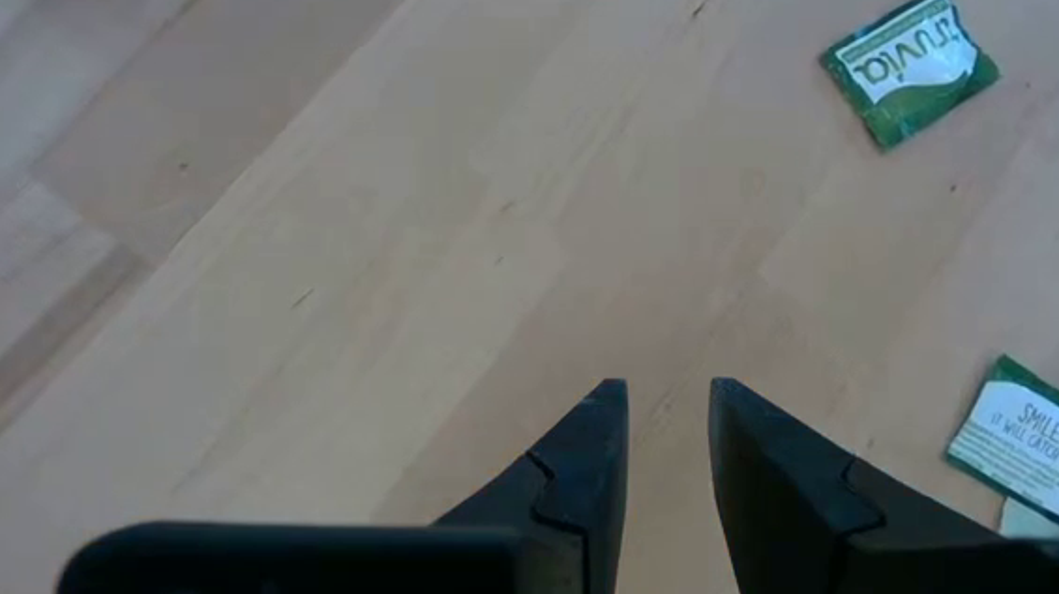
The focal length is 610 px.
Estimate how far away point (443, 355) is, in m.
0.178
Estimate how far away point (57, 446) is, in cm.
16.6
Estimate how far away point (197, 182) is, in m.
0.177
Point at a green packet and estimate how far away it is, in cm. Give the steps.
Position in the image: (908, 68)
Edge pixels: (881, 21), (942, 115)
Size in pixels = sqrt((942 - 881)**2 + (115 - 21)**2) = 112 px
Real size ~ 3.8 cm
Depth = focal length * real size / size in pixels = 610 * 3.8 / 112 = 20.7 cm
